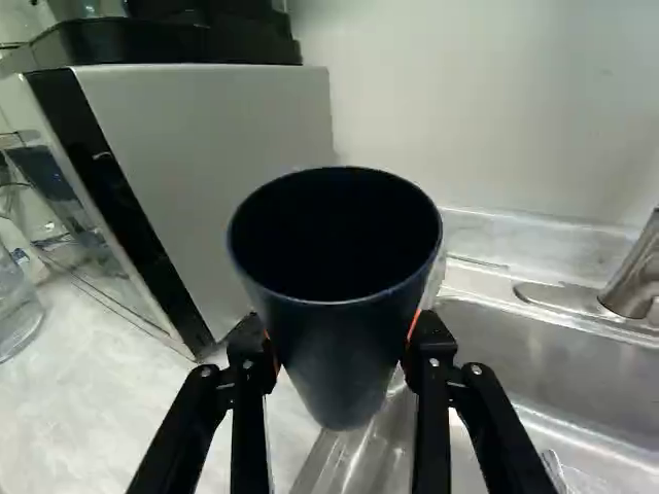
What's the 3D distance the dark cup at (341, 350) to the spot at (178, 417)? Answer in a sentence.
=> Measured point to point, the dark cup at (341, 350) and the spot at (178, 417) are 7.3 centimeters apart.
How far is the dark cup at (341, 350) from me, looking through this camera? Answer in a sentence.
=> Seen from the camera, the dark cup at (341, 350) lies at a depth of 9.0 centimeters.
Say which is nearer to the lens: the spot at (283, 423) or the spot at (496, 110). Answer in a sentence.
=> Of the spot at (496, 110) and the spot at (283, 423), the one nearer the lens is the spot at (283, 423).
